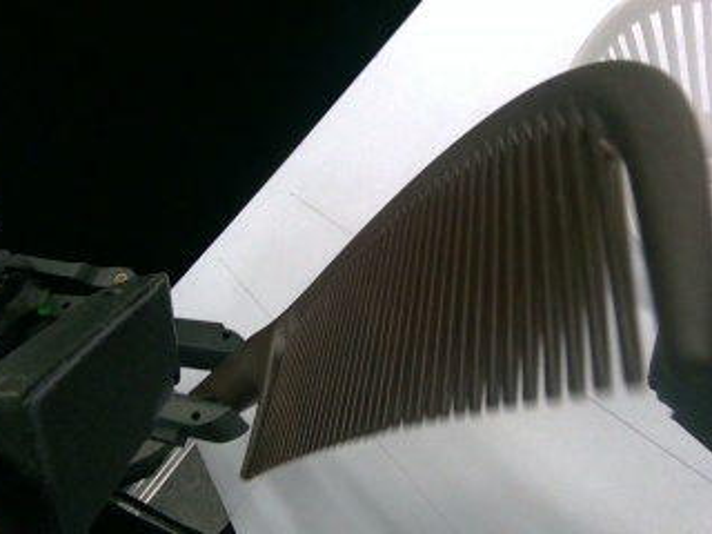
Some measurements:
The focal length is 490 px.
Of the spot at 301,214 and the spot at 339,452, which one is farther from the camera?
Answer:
spot at 301,214
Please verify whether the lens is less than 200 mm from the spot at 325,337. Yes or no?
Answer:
Yes.
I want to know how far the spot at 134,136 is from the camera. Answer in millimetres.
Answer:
978
